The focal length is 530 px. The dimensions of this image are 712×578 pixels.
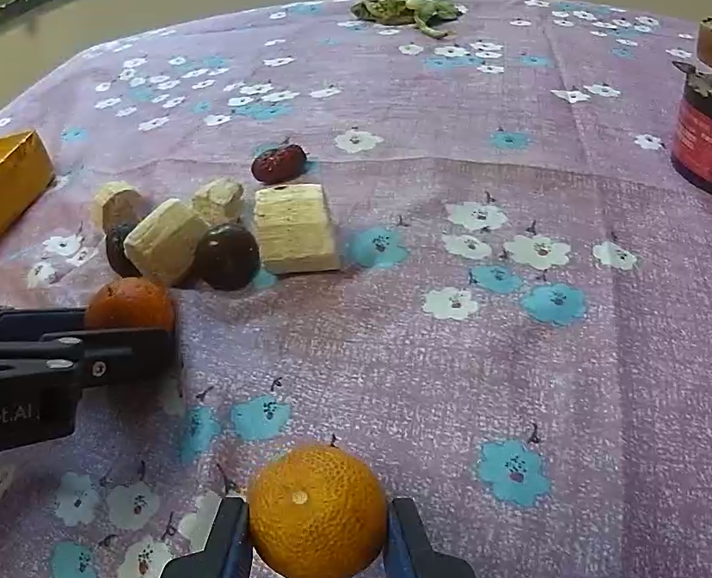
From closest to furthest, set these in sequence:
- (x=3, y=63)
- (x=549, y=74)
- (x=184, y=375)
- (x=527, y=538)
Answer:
(x=527, y=538) → (x=184, y=375) → (x=549, y=74) → (x=3, y=63)

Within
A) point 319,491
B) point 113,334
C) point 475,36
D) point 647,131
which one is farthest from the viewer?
point 475,36

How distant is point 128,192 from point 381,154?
0.136m

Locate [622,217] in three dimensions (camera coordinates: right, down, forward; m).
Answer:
(0.125, -0.038, 0.226)

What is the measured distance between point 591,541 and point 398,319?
0.337 ft

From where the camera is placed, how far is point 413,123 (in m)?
0.311

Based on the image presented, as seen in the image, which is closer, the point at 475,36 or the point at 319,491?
the point at 319,491

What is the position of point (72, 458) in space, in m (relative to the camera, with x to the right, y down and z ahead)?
(-0.102, 0.058, 0.163)

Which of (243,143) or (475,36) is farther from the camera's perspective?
(475,36)

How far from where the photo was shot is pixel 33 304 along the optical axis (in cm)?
23.1

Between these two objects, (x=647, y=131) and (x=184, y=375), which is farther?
(x=647, y=131)

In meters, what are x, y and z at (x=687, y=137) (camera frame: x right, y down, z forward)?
(0.180, -0.089, 0.239)

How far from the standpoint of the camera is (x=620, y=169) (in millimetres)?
258

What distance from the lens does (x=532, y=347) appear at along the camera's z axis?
0.580 ft

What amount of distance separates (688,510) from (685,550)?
0.043 feet

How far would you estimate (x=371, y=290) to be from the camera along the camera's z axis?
0.206 metres

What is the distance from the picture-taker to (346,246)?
0.748ft

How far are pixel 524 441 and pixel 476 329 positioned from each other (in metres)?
0.047

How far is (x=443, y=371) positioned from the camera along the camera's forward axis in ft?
0.570

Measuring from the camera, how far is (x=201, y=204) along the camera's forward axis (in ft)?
0.783

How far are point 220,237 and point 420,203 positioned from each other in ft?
0.308

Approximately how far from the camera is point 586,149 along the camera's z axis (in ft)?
0.905

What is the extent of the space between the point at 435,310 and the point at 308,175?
0.391ft
